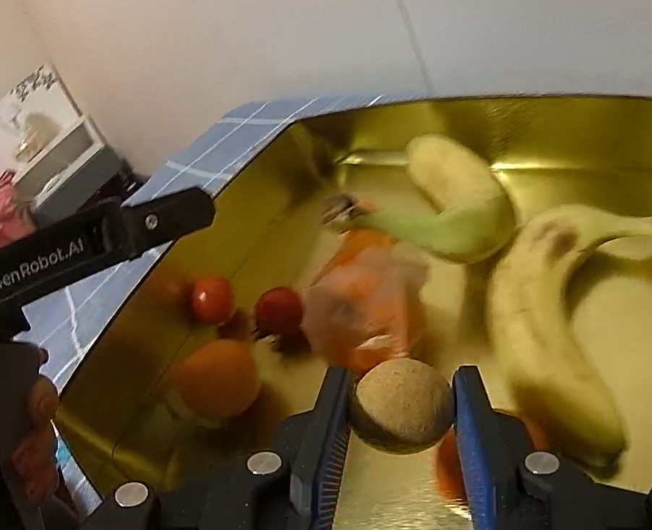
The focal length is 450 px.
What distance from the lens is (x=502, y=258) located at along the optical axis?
18.1cm

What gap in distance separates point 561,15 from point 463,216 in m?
0.244

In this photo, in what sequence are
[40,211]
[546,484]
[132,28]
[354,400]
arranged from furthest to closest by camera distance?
[40,211] > [132,28] > [354,400] > [546,484]

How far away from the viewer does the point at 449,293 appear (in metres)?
0.216

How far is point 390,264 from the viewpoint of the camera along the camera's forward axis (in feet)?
0.573

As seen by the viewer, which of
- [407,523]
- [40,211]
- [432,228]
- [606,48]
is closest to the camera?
[407,523]

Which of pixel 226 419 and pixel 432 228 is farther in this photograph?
pixel 226 419

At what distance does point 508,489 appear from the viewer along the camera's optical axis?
69 millimetres

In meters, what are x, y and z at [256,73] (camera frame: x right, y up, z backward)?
(-0.118, 0.302, -0.658)

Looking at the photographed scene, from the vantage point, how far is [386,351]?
0.154 m

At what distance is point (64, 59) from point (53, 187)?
2.107 ft

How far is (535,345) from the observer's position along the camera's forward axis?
0.468ft

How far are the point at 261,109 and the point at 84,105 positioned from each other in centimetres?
182.4

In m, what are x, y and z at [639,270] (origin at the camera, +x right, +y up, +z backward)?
(0.144, -0.003, -0.170)

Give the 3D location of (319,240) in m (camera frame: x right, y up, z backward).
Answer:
(-0.005, 0.016, -0.295)

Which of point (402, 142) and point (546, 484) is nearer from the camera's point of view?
point (546, 484)

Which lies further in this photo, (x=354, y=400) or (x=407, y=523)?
(x=407, y=523)

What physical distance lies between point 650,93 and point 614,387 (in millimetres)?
266

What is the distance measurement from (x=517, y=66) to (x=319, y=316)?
31.4 cm

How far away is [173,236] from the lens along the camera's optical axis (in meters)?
0.166

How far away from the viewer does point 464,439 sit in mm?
91

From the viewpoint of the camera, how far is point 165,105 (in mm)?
1059

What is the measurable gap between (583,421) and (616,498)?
67 millimetres
